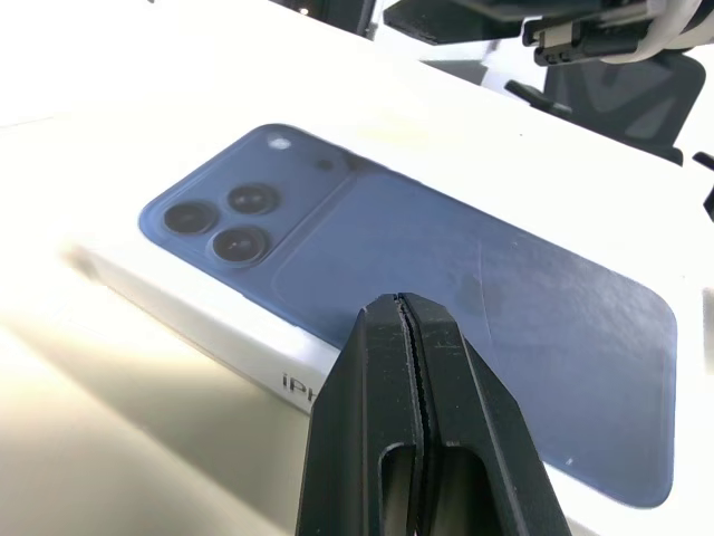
[INFO] distance from camera to the spot at (259, 506): 0.105 m
[INFO] distance from camera to the spot at (171, 488): 0.104 m
[INFO] distance from camera to the spot at (283, 304): 0.118 m
[INFO] distance from camera to the spot at (182, 398): 0.118 m
[INFO] distance from camera to the spot at (517, 137): 0.405 m
[INFO] distance from camera to the spot at (229, 392): 0.120 m
